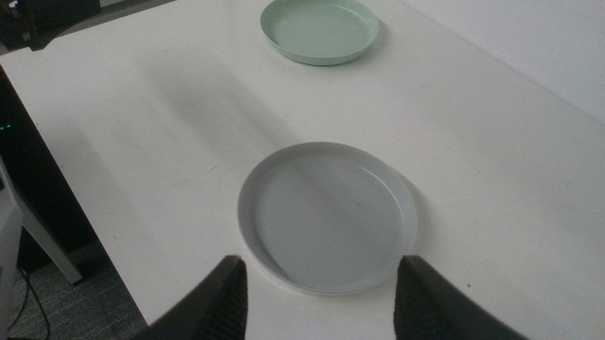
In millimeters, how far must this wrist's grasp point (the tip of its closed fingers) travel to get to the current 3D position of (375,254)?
325

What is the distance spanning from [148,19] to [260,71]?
0.224 metres

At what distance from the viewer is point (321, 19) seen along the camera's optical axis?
67.5 cm

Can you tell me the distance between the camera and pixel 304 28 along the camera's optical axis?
66.3 centimetres

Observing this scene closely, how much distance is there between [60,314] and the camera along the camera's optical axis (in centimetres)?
115.0

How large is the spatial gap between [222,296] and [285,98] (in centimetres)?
50.1

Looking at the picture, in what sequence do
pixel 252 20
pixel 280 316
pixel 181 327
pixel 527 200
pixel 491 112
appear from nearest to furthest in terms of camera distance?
pixel 181 327, pixel 280 316, pixel 527 200, pixel 491 112, pixel 252 20

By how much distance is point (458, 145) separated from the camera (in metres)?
0.528

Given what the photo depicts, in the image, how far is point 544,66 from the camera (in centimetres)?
61.7

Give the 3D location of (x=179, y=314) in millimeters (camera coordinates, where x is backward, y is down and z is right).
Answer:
(-81, 28, -23)

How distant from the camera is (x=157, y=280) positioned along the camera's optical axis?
0.416 meters

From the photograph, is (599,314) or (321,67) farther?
(321,67)

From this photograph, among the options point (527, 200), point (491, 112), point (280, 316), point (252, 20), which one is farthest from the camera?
point (252, 20)

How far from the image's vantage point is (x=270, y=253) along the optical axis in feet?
1.408

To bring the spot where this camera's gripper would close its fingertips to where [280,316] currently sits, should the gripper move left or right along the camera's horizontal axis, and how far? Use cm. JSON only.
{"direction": "left", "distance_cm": 2.7}

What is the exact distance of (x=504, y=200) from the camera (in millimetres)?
482

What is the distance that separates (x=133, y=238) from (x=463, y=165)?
0.380m

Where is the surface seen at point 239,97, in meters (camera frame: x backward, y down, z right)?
(-0.577, -0.096, -0.085)

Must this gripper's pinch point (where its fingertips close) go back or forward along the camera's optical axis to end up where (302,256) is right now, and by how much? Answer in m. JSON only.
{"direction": "forward", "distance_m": 0.309}

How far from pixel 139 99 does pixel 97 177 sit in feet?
0.429

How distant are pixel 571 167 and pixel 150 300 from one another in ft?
1.613

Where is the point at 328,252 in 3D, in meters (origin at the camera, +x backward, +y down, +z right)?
(-0.432, 0.084, 0.026)

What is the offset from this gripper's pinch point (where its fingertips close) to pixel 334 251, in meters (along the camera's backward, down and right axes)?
(-0.314, 0.052, 0.025)

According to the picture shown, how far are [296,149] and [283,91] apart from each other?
0.393ft

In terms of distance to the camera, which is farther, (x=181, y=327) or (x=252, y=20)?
(x=252, y=20)

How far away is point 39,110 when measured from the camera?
559 mm

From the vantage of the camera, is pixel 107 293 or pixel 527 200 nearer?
pixel 527 200
